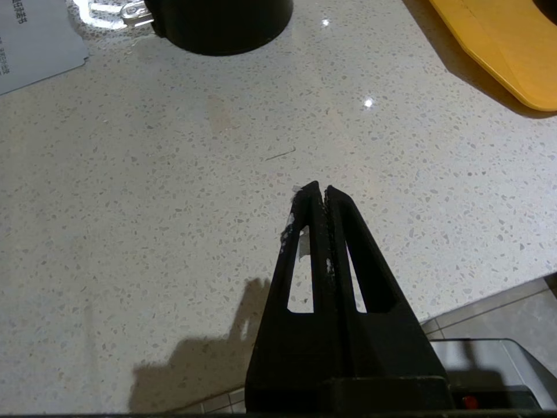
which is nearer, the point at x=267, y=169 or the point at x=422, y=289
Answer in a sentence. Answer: Between the point at x=422, y=289 and the point at x=267, y=169, the nearer to the camera turns out to be the point at x=422, y=289.
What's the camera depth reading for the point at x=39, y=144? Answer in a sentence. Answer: The range from the camera to the point at x=39, y=144 is 31cm.
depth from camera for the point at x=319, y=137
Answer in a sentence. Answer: Relative to the camera, the point at x=319, y=137 sits at a depth of 31cm.
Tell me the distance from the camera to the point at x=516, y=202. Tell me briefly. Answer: The point at x=516, y=202 lies at roughly 27cm from the camera.
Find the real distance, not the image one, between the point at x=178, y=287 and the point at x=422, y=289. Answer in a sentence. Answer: Measured point to point, the point at x=178, y=287 and the point at x=422, y=289 are 16cm apart.
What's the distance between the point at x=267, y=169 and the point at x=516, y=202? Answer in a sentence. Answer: The vector from the point at x=267, y=169 to the point at x=516, y=202 has a length of 19cm.
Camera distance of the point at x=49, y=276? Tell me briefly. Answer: The point at x=49, y=276 lies at roughly 26cm from the camera.
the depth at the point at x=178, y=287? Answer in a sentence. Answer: Seen from the camera, the point at x=178, y=287 lies at a depth of 26cm.
